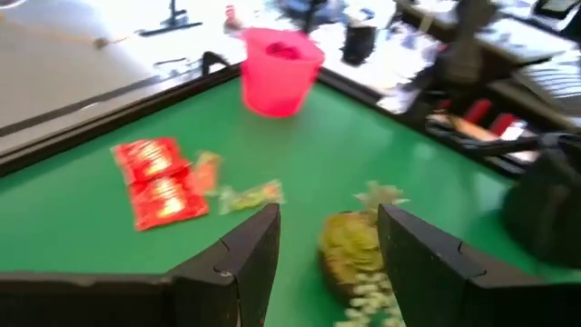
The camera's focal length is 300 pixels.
Which is narrower when measured in real life, the red packet at pixel (166,201) or the bucket at pixel (281,66)?
[A] the bucket
[B] the red packet
=> B
To reach the bucket at pixel (281,66), which way would the red packet at pixel (166,201) need to slide across the image, right or left?
[A] right
[B] left
=> A
To put the bucket at pixel (281,66) at the red packet at pixel (166,201), which way in the frame must it move? Select up or down.
[A] up
[B] down
=> B
